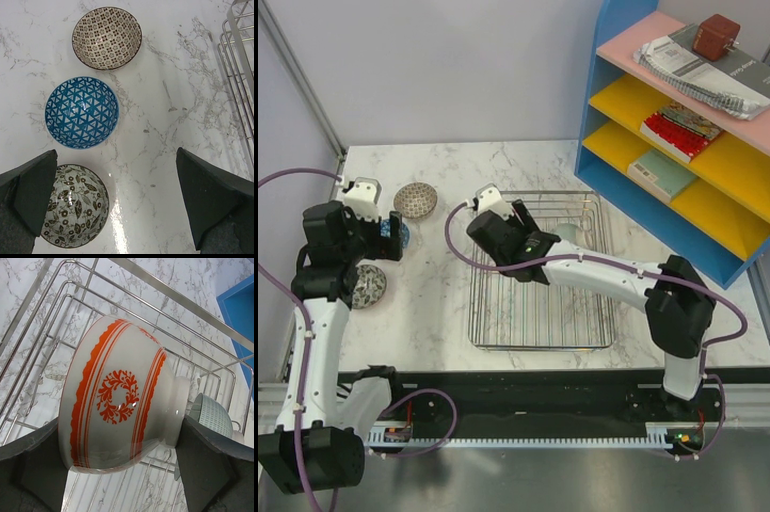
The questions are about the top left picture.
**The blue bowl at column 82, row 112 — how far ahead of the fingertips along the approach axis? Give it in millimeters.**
About 179 millimeters, forward only.

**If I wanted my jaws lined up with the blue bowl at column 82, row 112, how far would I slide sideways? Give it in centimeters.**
I'd say 6.3 centimeters left.

